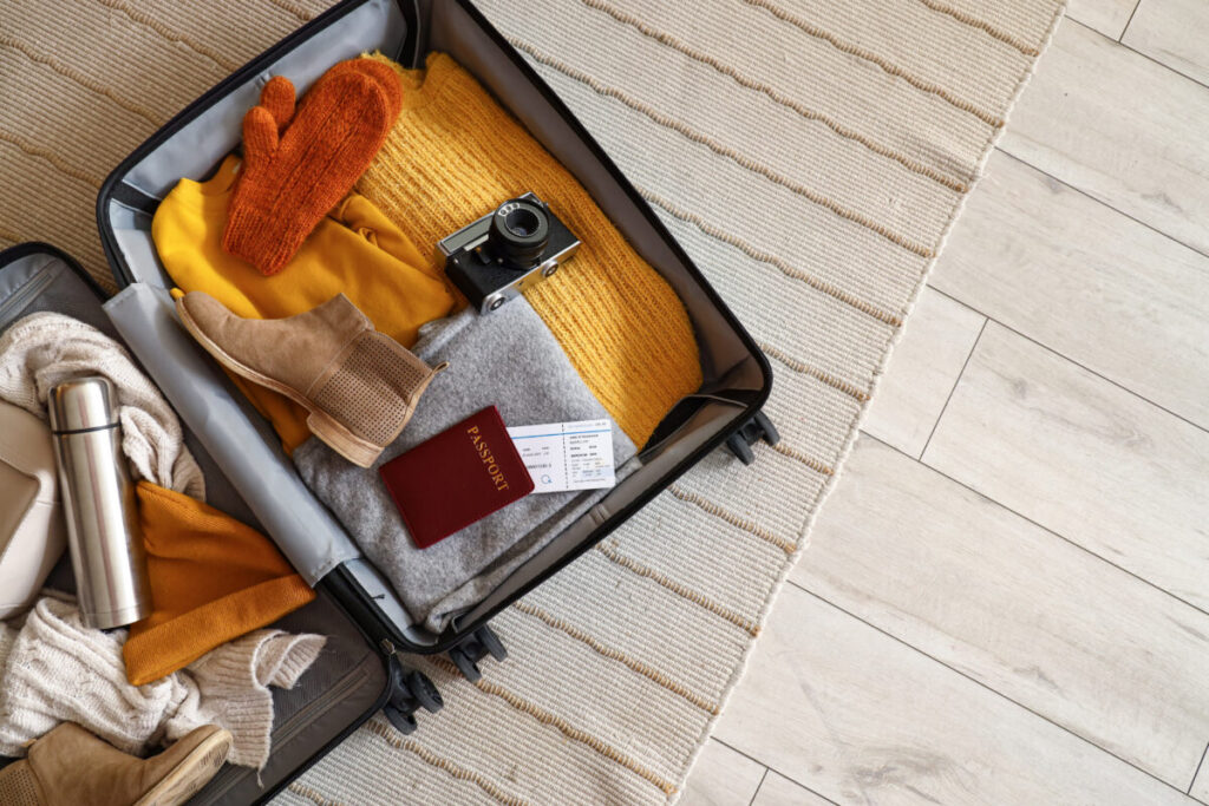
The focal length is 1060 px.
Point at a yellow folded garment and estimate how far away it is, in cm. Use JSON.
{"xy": [576, 300], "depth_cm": 104.9}
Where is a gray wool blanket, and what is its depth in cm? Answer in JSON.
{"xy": [456, 394], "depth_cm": 100.9}
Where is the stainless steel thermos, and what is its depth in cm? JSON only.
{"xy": [99, 503], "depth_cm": 94.6}
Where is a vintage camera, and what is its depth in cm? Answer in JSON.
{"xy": [507, 251], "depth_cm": 100.5}
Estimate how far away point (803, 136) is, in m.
1.226
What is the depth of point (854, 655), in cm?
116.3
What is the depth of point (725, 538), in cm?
115.0
